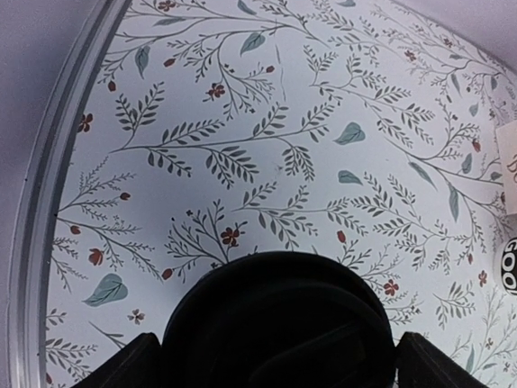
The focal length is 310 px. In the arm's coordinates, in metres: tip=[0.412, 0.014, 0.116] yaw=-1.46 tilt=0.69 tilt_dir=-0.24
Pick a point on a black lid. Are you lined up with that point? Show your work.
Black lid: pixel (279, 335)
Where the gripper would land if lowered vertically: (279, 353)
Offset right in the image ~ 0.000 m
Offset up in the image ~ 0.007 m
Image right, in the arm's axes = (cos(yaw), sin(yaw)) = (cos(-1.46), sin(-1.46)) = (0.111, -0.994)
Image up, in the arm's axes = (-sin(yaw), cos(yaw)) = (0.994, 0.111)
Move = offset right * image right + offset up * image up = 0.000 * (0.111, -0.994) + 0.007 * (0.994, 0.111) = (0.007, 0.001) m
New position = tip + move = (0.412, 0.014) + (0.007, 0.001) = (0.419, 0.015) m
Distance to move = sqrt(0.007**2 + 0.001**2) = 0.007 m
Lined up (within 0.02 m)? 0.007 < 0.02, so yes
